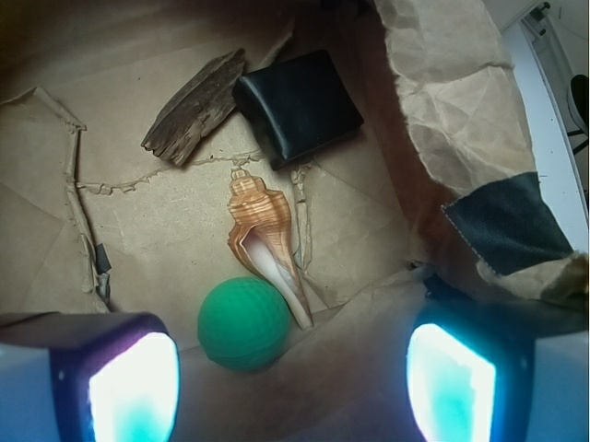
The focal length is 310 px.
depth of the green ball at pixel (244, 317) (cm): 12.3
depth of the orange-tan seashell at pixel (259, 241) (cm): 13.5
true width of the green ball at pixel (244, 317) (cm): 3.8
